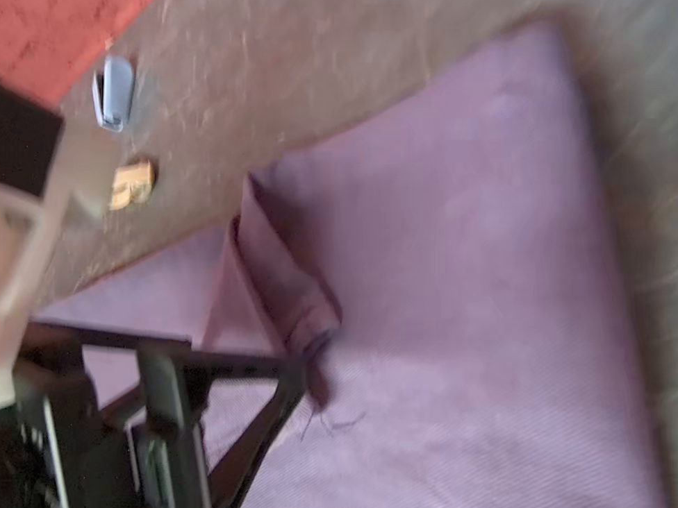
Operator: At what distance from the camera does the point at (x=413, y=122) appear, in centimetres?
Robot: 22.4 cm
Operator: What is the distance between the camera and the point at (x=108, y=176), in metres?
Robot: 0.170 m
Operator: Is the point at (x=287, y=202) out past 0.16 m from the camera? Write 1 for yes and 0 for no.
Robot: 1
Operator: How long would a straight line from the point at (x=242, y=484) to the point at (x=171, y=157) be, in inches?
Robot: 11.7 in
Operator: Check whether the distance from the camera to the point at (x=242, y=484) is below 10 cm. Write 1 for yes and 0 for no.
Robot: 0
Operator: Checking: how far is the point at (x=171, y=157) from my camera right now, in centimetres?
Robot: 39.7 cm
